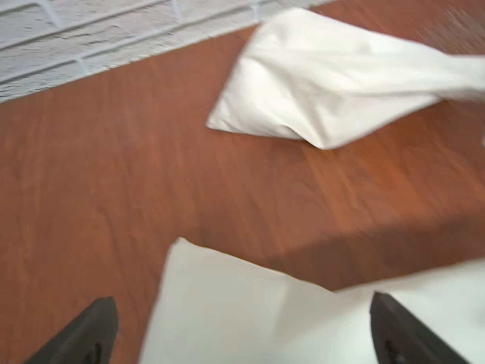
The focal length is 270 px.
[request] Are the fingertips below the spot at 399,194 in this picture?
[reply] yes
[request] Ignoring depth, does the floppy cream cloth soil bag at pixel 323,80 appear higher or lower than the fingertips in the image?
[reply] higher
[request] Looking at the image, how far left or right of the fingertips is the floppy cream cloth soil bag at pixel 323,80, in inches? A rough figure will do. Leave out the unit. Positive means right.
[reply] 3
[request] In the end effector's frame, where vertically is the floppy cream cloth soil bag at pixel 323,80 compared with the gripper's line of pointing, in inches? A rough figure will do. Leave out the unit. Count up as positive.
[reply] 1
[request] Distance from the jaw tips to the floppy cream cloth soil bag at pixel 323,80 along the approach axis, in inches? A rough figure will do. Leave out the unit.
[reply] 9
